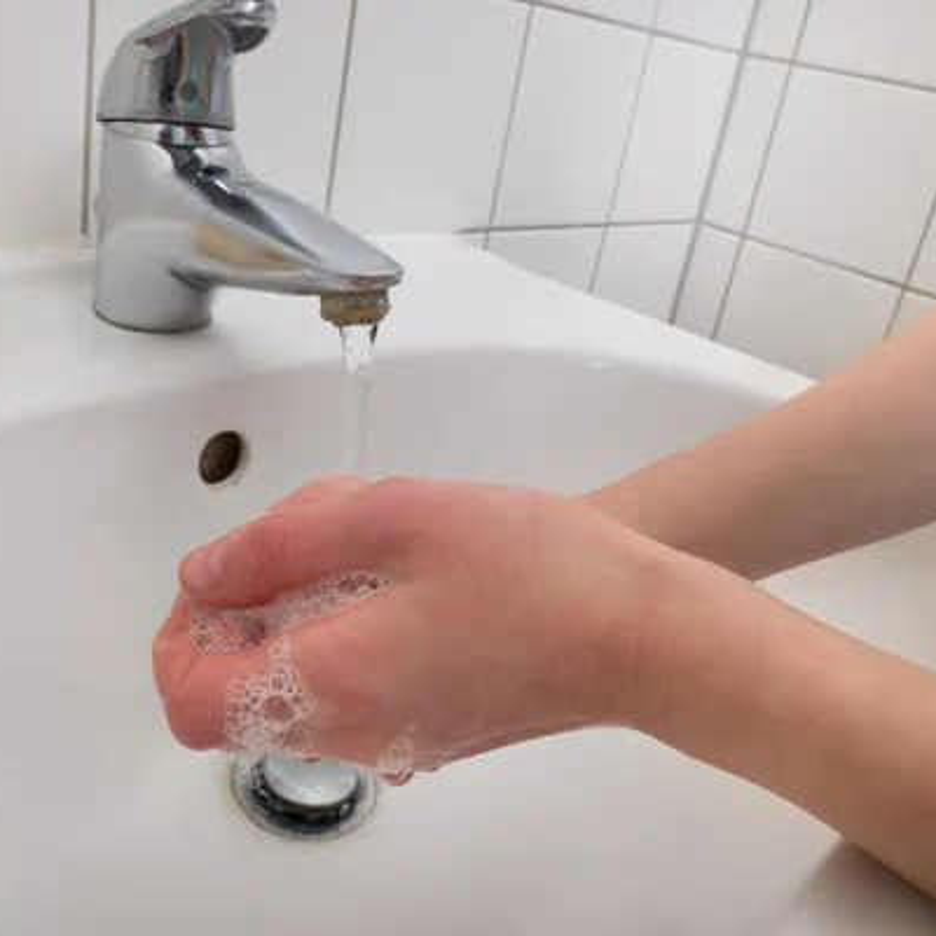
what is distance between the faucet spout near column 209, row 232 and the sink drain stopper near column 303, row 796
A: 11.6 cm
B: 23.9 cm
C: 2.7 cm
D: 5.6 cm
B
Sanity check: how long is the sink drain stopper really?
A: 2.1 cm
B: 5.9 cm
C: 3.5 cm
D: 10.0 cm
B
